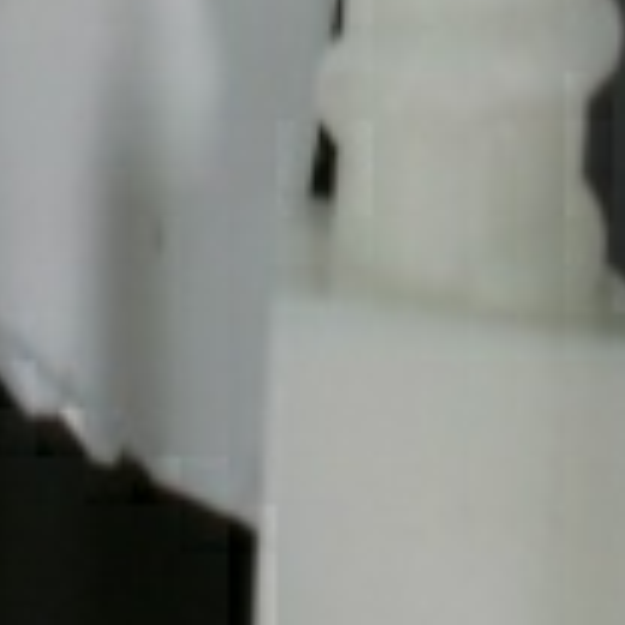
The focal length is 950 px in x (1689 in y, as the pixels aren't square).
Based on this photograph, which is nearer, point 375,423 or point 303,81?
point 375,423

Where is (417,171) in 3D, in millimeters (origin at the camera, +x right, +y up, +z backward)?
(8, 6, -69)

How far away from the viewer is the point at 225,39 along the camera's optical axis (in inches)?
3.59

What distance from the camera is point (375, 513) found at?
0.219 feet

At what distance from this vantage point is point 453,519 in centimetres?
6.7

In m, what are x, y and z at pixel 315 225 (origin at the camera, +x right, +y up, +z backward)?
(0.000, 0.004, -0.085)

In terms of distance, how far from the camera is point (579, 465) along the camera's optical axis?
6.7cm

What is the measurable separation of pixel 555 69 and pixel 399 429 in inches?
0.73

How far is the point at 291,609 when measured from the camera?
68 millimetres

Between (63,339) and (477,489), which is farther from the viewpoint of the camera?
(63,339)

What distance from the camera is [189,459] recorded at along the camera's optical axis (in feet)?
0.316

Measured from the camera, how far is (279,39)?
0.091 m

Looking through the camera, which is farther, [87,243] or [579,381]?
[87,243]

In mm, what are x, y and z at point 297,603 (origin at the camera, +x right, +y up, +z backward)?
(-1, -12, -68)

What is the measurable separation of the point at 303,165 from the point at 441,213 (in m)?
0.026

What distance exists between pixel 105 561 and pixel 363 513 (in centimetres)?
4.0

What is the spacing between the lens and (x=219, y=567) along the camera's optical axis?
98 mm

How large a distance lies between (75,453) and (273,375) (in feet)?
0.123

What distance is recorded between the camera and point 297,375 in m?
0.065
